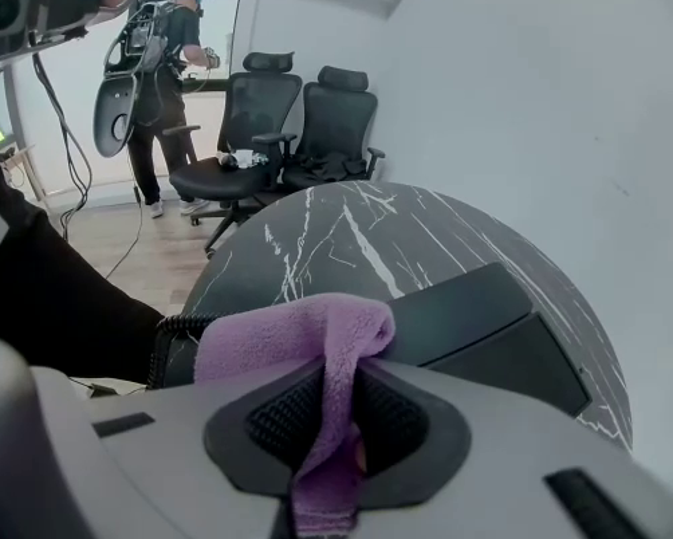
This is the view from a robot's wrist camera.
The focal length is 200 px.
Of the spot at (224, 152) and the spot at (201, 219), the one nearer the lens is the spot at (224, 152).
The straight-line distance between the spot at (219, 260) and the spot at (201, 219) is 141.8cm.
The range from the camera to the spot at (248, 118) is 98.8cm.
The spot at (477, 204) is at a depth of 63.8cm.
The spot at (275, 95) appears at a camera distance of 92.4cm.
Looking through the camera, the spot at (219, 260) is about 20.6cm away.
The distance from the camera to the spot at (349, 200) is 36.3cm.
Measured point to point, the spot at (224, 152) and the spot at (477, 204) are 140.5cm apart.
